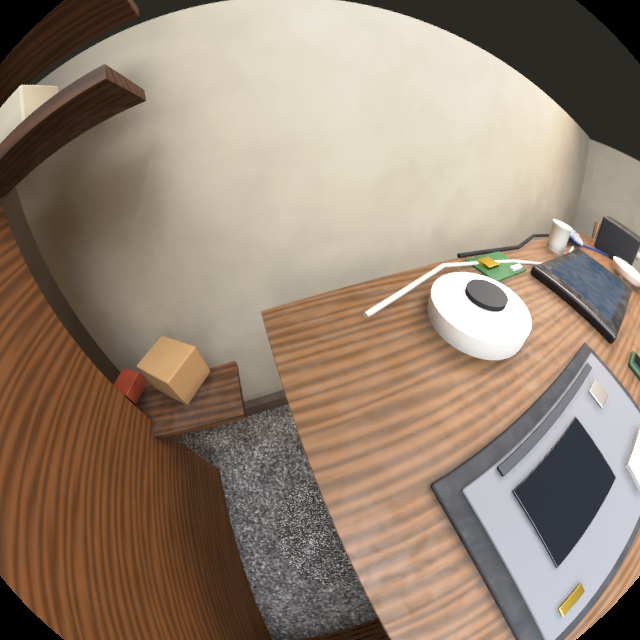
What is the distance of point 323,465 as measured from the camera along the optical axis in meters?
0.29

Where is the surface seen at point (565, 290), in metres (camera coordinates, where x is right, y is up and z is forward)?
(0.713, 0.086, 0.460)

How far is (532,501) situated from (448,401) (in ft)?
0.70

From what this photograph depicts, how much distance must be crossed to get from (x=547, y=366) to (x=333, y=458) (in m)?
0.45

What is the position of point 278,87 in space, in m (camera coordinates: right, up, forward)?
(-0.103, 0.576, 0.413)

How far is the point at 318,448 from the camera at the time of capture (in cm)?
31.0

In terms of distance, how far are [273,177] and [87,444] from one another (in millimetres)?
761

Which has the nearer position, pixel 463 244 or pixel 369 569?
pixel 369 569

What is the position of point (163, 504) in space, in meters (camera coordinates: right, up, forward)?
(-0.412, -0.486, 0.428)

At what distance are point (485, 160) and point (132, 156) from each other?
122.3cm

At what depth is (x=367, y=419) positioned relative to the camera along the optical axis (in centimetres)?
33.7

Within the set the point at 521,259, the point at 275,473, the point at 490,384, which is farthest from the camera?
the point at 275,473

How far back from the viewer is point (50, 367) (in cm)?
25.2

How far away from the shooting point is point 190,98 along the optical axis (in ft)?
1.18

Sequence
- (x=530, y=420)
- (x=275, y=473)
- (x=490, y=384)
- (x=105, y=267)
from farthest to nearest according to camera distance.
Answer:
(x=275, y=473) > (x=105, y=267) > (x=490, y=384) > (x=530, y=420)

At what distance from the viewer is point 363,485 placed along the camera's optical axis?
0.26 metres

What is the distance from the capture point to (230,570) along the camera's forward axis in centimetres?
49.5

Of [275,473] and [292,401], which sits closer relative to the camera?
[292,401]

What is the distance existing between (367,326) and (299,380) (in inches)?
6.87

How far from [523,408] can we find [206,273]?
2.714 feet

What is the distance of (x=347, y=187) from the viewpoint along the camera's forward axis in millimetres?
655

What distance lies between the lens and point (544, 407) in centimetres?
27.6

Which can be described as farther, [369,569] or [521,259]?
[521,259]
